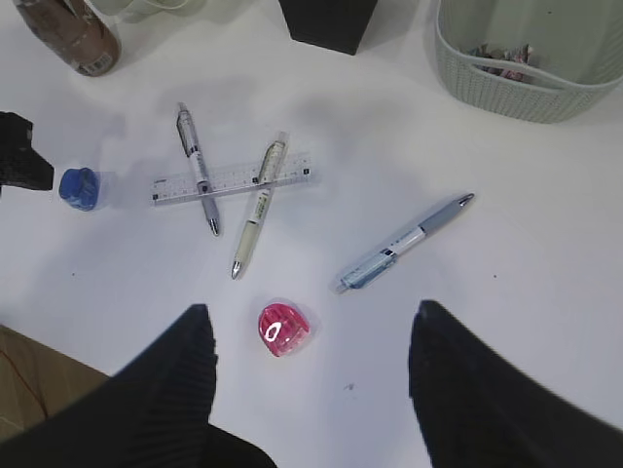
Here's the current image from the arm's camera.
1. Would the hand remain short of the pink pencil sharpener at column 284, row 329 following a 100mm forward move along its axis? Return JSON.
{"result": true}
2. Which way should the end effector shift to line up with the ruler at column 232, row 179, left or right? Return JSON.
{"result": "left"}
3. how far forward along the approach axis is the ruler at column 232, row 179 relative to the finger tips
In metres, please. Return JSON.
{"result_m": 0.338}
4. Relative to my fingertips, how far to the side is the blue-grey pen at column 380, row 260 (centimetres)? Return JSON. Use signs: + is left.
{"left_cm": -6.6}
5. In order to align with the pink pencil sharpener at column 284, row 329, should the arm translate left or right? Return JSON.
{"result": "left"}
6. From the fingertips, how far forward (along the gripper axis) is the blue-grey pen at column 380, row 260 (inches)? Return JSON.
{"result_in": 10.2}
